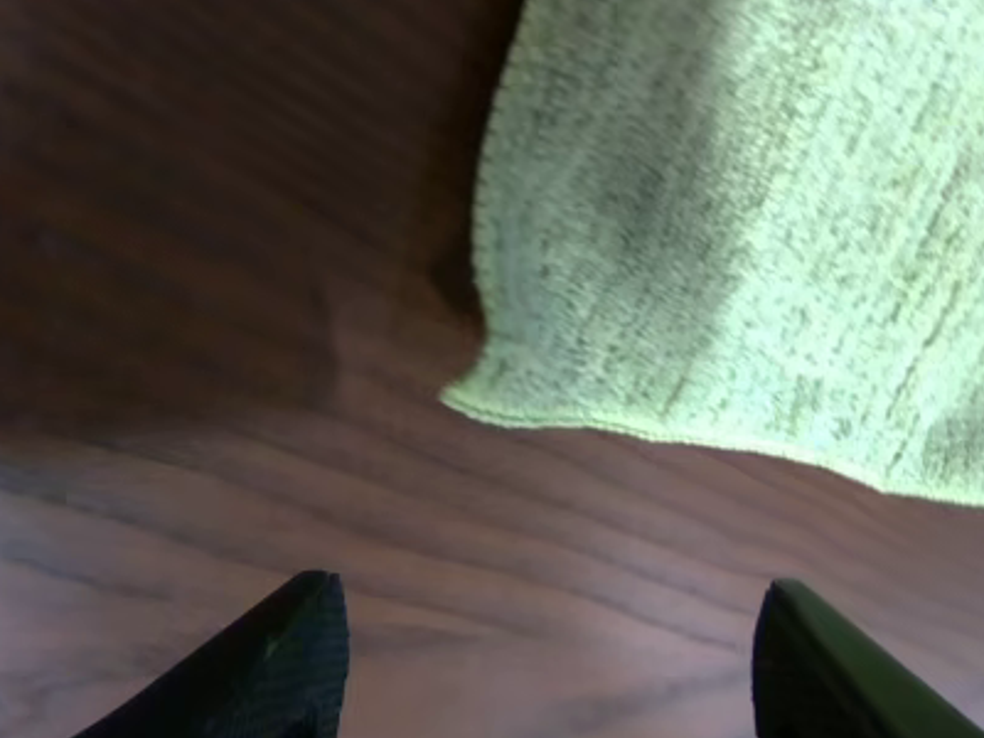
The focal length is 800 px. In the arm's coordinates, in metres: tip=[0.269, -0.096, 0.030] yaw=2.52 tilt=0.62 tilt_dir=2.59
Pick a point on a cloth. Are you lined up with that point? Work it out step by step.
Cloth: at (901, 124)
Spot straight below the gripper: (380, 453)
Error right in the image ≈ 0.117 m
Error up in the image ≈ 0.042 m
Image right, in the arm's axes = (cos(yaw), sin(yaw)) = (cos(2.52), sin(2.52)) = (-0.813, 0.582)
Image up, in the arm's axes = (-sin(yaw), cos(yaw)) = (-0.582, -0.813)
Move = error right · image right + error up · image up = 0.117 · (-0.813, 0.582) + 0.042 · (-0.582, -0.813) = (-0.120, 0.034) m
Target = tip + move = (0.269, -0.096) + (-0.120, 0.034) = (0.149, -0.062) m
Distance to move = √((-0.120)² + 0.034²) = 0.125 m
Lined up (within 0.02 m)? 0.125 ≥ 0.02, so no
